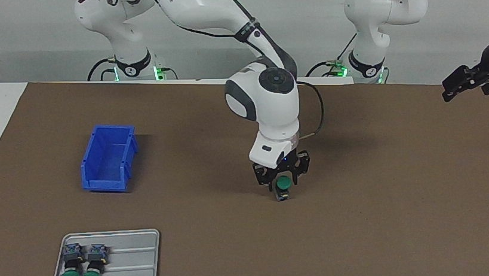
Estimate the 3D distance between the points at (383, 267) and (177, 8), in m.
0.751
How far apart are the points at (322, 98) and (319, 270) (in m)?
0.567
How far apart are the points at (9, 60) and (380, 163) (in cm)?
186.9
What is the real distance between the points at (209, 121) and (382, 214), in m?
0.569
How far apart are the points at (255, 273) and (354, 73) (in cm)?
82.0
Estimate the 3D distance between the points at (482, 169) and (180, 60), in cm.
146.4
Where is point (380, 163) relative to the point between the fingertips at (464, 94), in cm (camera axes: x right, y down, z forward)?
-7.8, 15.1, 28.2
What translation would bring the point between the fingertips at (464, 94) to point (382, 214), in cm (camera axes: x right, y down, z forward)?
-10.4, 28.3, 19.1
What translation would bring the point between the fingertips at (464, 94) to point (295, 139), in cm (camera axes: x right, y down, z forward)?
-35.3, 9.2, 2.8
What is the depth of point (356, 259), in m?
0.899
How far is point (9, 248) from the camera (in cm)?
89.6
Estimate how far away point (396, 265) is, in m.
0.887
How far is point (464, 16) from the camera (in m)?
1.780
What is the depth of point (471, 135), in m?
1.133
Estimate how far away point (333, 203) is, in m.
0.990
